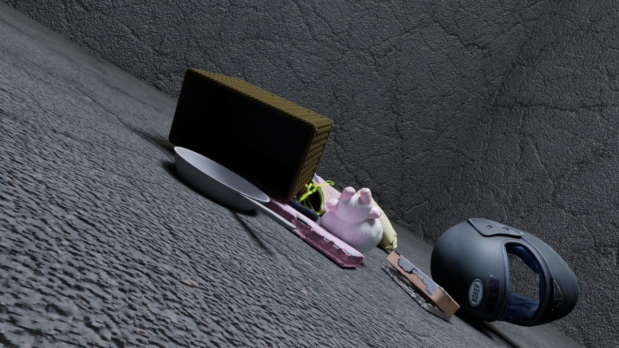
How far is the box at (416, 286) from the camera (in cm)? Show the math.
Edge pixels: (385, 258), (453, 314)
Real span ~ 19.4 cm
Span in pixels = sqrt((453 - 385)**2 + (314 - 258)**2) = 88 px
Focal length ~ 440 px
Depth = focal length * real span / span in pixels = 440 * 19.4 / 88 = 97.0 cm
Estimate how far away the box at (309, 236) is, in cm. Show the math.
Edge pixels: (267, 203), (359, 265)
Real span ~ 22.6 cm
Span in pixels = sqrt((359 - 267)**2 + (265 - 203)**2) = 111 px
Depth = focal length * real span / span in pixels = 440 * 22.6 / 111 = 89.6 cm
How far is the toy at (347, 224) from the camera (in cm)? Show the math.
Edge pixels: (328, 200), (382, 236)
Real span ~ 13.8 cm
Span in pixels = sqrt((382 - 328)**2 + (236 - 200)**2) = 65 px
Depth = focal length * real span / span in pixels = 440 * 13.8 / 65 = 93.4 cm
